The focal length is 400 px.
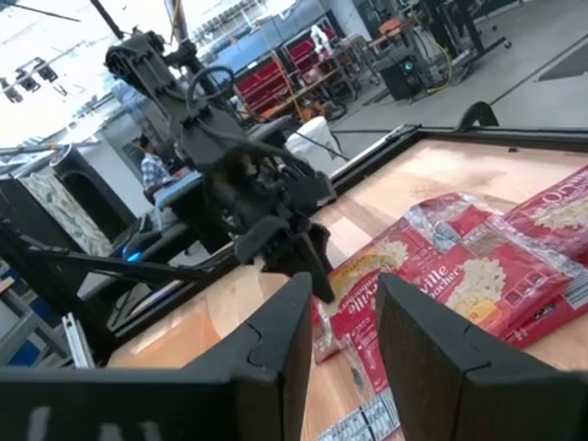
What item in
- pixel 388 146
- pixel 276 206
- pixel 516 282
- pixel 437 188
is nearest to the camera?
pixel 516 282

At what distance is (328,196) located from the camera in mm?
445

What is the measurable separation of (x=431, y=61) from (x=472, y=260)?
16.974 feet

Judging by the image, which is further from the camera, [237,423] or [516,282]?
[516,282]

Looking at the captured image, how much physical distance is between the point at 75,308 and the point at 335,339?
2.229 ft

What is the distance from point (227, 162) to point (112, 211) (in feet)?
6.913

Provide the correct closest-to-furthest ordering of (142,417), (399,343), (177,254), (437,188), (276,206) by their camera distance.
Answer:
(142,417) < (399,343) < (276,206) < (437,188) < (177,254)

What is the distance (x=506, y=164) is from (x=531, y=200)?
21.7cm

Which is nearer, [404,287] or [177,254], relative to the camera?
[404,287]

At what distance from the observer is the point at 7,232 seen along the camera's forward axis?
2.532ft

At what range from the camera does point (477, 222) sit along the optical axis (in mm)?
390

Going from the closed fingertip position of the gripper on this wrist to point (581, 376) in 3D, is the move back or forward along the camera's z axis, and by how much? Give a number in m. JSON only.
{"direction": "back", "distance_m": 0.073}

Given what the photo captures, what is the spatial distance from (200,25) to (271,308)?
216.24 inches

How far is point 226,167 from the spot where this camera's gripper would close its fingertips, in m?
0.336

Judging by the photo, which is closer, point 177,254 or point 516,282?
point 516,282

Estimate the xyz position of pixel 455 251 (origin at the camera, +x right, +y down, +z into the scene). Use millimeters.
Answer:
(154, 30, 374)

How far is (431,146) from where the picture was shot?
86.4 cm

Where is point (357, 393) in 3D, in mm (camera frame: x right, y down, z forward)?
(53, 144, 325)

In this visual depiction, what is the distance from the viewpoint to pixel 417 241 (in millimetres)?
424

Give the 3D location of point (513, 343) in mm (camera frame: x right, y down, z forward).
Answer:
(158, 88, 277)

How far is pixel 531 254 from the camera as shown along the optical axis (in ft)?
1.016

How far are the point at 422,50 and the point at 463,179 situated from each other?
492.8cm

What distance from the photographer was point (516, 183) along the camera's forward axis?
52.3 centimetres

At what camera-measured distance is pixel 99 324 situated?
2.820 ft

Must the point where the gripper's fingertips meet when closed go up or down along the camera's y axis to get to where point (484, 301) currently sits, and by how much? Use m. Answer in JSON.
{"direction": "down", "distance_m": 0.045}

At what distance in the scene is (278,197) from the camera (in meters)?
0.441

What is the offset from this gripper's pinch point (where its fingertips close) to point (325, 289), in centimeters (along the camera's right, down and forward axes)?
(2.0, 5.5, 31.3)
